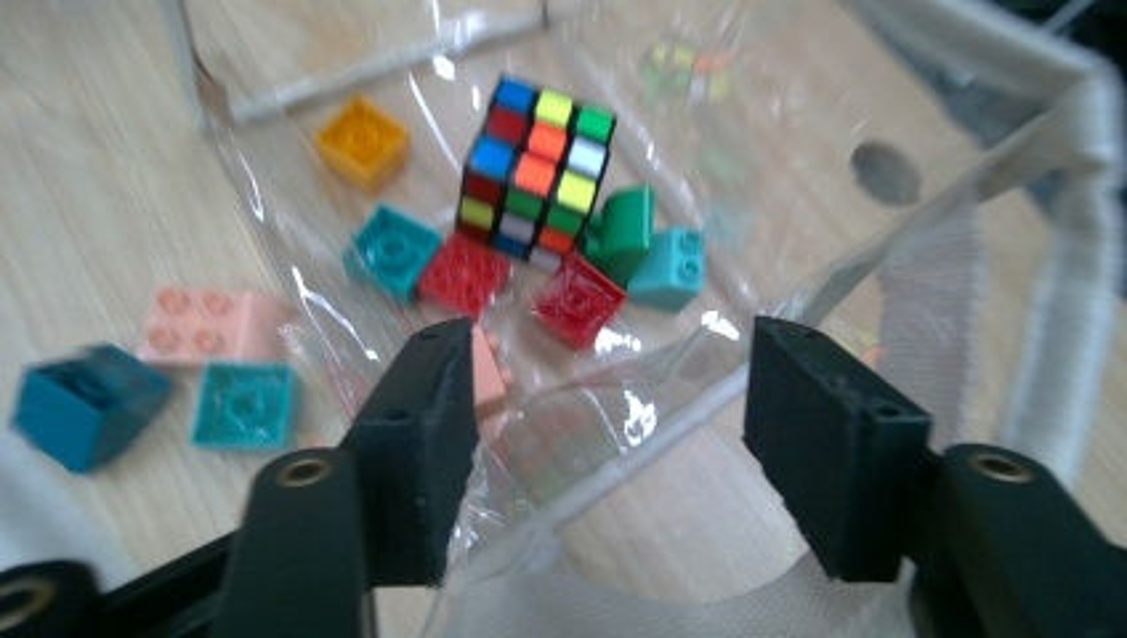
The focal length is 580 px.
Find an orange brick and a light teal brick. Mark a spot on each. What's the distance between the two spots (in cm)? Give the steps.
Orange brick: at (362, 136), depth ≈ 27.1 cm
Light teal brick: at (245, 405), depth ≈ 21.9 cm
Difference across the image ≈ 12.2 cm
Depth difference = 27.1 - 21.9 = 5.2 cm
Total distance = √(difference across the image² + depth difference²) = √(12.2² + 5.2²) = 13.3 cm
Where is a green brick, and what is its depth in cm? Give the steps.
Pixel: (620, 221)
Edges: (599, 267), (650, 193)
Span in pixels = √((650 - 599)² + (267 - 193)²) = 90 px
Real span ≈ 4.0 cm
Distance = focal length × real span / span in pixels = 580 × 4.0 / 90 = 25.8 cm
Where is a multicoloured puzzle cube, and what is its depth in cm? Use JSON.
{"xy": [538, 166], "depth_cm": 23.8}
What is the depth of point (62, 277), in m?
0.24
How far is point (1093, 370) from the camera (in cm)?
9.1
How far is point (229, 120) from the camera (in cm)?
25.0
